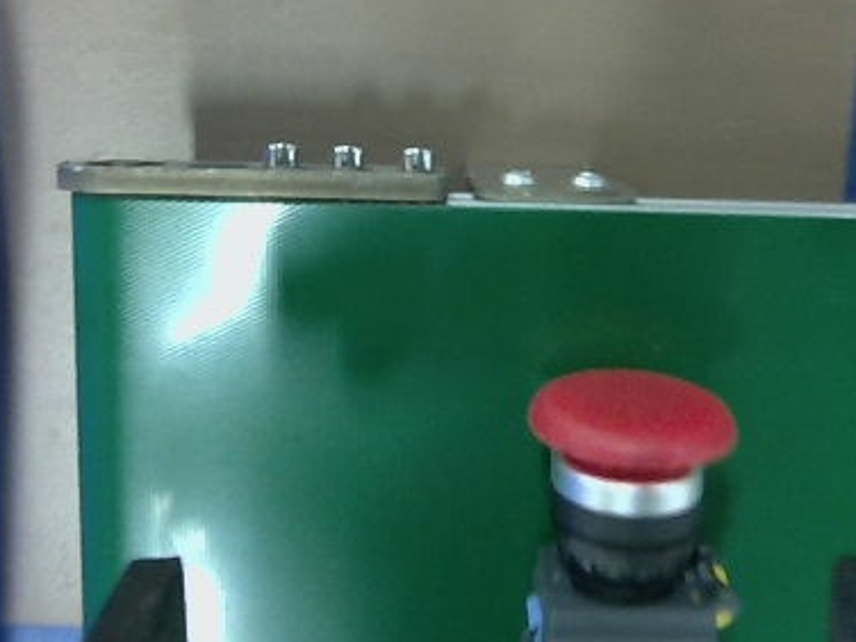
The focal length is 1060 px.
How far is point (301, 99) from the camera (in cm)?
28.5
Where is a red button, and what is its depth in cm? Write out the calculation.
Location: (624, 424)
Edges: (529, 415), (735, 434)
Span in pixels = √((735 - 529)² + (434 - 415)²) = 207 px
True span ≈ 4.5 cm
Depth = focal length · true span / span in pixels = 1060 · 4.5 / 207 = 23.0 cm
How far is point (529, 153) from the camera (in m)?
0.29
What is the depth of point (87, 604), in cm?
24.4
